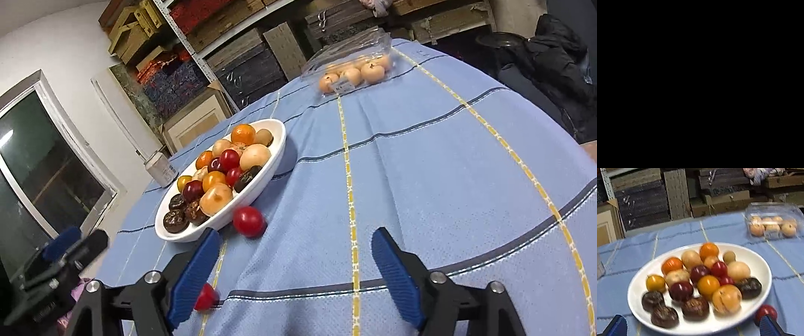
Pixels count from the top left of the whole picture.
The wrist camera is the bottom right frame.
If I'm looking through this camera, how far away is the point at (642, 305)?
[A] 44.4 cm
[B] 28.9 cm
[B] 28.9 cm
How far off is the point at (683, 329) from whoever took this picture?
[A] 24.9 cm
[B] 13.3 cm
[A] 24.9 cm
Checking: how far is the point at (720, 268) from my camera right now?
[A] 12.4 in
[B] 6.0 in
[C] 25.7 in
[A] 12.4 in
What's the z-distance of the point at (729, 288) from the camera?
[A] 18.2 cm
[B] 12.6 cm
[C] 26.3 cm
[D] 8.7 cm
[C] 26.3 cm
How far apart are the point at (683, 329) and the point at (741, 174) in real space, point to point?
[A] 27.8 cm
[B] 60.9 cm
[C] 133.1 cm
[C] 133.1 cm
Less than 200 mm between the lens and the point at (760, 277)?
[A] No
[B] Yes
[A] No
